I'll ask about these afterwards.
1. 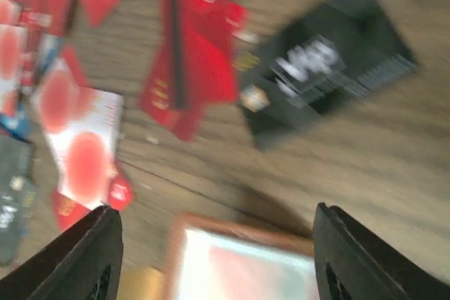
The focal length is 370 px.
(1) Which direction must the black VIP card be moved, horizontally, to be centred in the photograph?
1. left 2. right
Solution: 1
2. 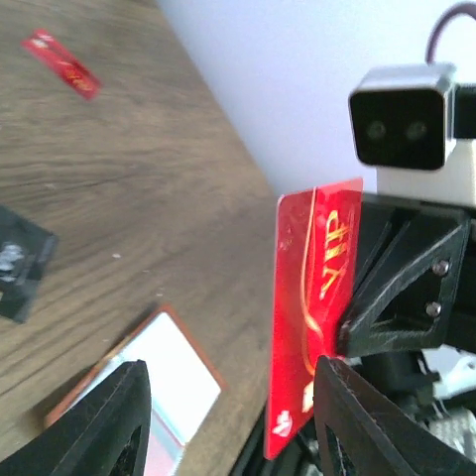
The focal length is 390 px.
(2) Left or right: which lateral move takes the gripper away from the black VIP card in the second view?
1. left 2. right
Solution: 2
